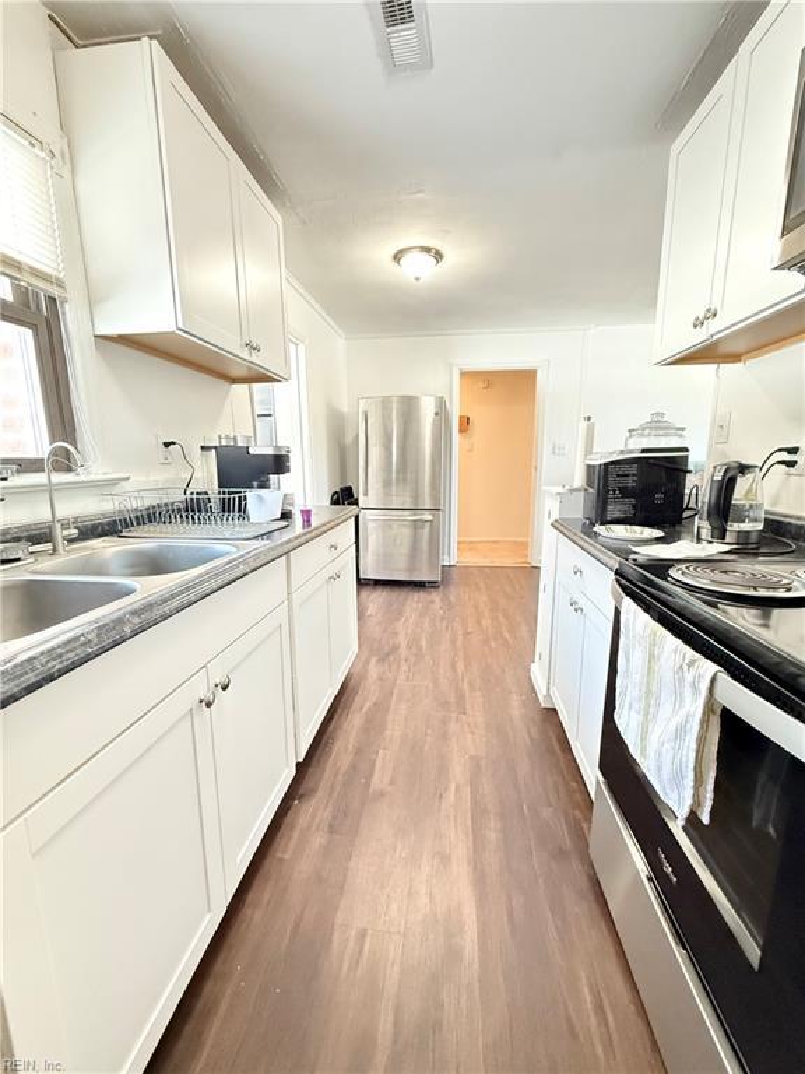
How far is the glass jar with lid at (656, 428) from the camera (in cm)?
202.1
